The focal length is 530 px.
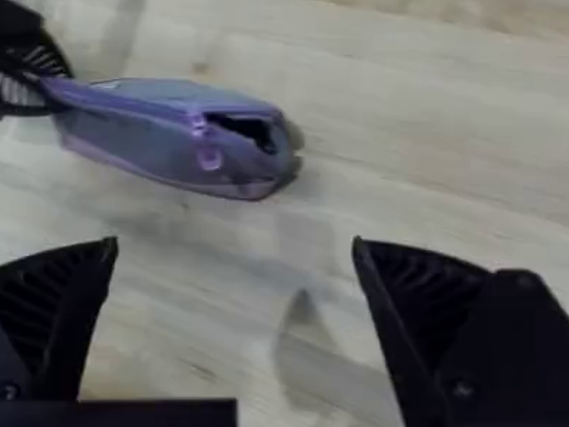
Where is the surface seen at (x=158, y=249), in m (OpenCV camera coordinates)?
(-0.112, 0.032, 0.459)

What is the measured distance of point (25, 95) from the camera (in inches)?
16.09

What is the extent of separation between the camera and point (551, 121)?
0.418m

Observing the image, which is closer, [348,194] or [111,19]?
[348,194]

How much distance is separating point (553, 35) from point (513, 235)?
161 millimetres

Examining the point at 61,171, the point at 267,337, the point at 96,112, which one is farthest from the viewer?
the point at 61,171

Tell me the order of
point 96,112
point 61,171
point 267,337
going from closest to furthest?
point 96,112 → point 267,337 → point 61,171

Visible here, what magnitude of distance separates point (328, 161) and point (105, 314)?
9.35 inches

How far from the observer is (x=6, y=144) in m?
0.508

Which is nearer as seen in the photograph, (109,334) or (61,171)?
(109,334)

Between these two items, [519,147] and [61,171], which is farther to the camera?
[61,171]

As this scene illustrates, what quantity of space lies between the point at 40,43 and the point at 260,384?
32.6cm

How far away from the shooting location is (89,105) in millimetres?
390

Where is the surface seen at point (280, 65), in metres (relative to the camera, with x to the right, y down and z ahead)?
(-0.004, -0.132, 0.467)

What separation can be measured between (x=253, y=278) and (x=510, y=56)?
27.0 cm

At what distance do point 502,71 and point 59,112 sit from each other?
362 mm

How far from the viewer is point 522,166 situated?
0.415 metres

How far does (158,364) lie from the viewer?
0.442 m

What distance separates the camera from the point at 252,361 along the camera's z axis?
1.405 ft

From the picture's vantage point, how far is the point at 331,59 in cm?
45.9

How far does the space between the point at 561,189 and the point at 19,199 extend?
0.471m

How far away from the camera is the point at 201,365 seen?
43.5 centimetres

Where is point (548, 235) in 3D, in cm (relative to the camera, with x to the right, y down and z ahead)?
(19.0, 1.5, 40.4)
